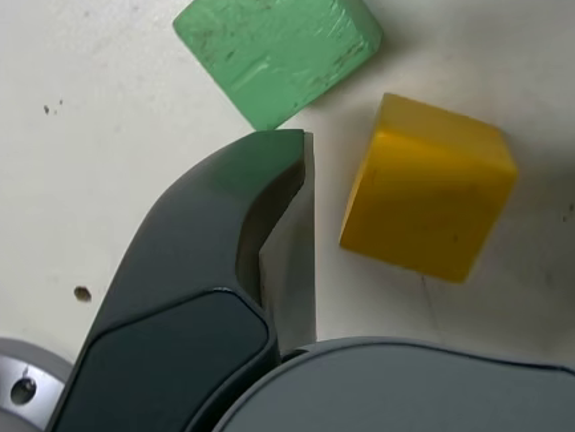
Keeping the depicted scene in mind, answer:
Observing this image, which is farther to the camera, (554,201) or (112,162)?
(112,162)

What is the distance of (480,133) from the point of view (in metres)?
0.157

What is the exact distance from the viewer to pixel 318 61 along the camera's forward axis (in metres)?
0.141

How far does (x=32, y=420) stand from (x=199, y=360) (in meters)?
0.241

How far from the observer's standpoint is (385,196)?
0.143m

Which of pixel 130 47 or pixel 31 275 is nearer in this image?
pixel 130 47

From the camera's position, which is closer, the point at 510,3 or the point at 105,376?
the point at 105,376

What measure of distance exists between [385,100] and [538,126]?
52 millimetres

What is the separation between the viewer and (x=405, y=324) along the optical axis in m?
0.215

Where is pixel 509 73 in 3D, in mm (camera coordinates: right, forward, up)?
(70, 162, 45)

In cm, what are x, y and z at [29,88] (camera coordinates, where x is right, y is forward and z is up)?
(-10.0, 20.0, 5.0)

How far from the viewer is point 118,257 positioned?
231 millimetres

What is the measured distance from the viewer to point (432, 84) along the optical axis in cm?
16.8

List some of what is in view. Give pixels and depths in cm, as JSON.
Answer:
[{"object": "green cube", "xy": [276, 23], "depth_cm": 13.8}, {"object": "yellow cube", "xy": [426, 206], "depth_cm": 14.2}]

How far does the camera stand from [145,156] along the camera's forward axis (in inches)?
8.02

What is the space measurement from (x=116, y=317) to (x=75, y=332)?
206 mm

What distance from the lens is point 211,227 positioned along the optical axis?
8.6 cm
